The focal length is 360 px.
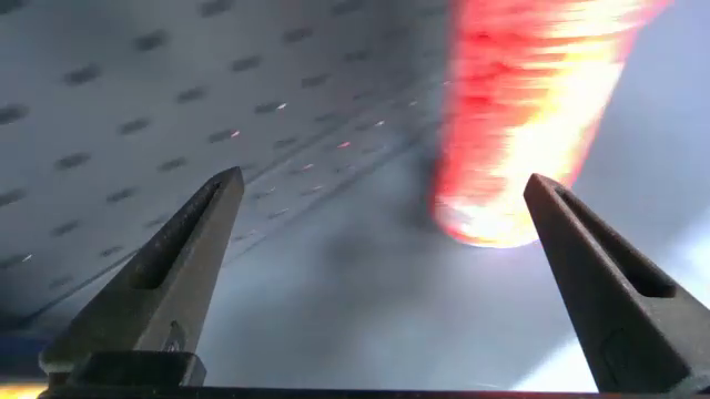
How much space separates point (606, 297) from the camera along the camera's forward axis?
8.3 cm

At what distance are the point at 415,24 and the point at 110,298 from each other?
0.17 meters

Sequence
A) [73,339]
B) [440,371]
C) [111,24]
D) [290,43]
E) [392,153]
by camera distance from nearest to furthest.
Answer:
[73,339]
[111,24]
[290,43]
[440,371]
[392,153]

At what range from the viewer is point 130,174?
0.15 meters

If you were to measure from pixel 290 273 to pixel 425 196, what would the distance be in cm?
9.8

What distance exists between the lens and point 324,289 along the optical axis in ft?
0.70

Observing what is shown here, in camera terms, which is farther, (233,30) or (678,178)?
(678,178)

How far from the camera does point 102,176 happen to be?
141mm

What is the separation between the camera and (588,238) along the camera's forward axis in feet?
0.30

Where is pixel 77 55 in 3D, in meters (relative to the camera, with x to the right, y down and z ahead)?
(-0.084, -0.045, 0.109)

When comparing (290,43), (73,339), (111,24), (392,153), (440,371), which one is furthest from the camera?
(392,153)

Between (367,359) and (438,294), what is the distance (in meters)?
0.05

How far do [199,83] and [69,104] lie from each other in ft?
0.14

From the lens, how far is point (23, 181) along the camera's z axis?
12.6cm

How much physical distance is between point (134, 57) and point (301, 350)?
15.9 cm

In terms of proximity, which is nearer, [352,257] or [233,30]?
[233,30]

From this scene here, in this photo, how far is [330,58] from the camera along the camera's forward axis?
16.0 centimetres

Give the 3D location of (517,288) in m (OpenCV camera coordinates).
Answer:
(0.092, 0.048, 0.203)

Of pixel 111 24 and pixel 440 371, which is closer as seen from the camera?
pixel 111 24

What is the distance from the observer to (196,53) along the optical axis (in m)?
0.13

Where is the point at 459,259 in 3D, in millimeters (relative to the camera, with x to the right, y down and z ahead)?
(63, 33, 214)

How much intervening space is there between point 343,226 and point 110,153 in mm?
131

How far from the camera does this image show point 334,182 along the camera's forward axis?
227mm
